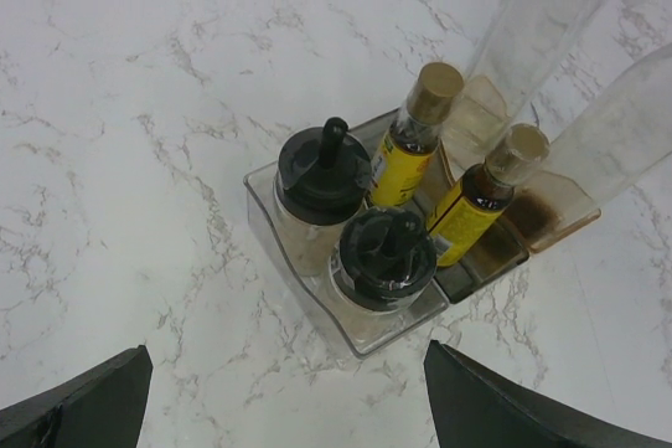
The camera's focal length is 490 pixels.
fingertip plane to the tall bottle seen at (533, 34) - 24.5 cm
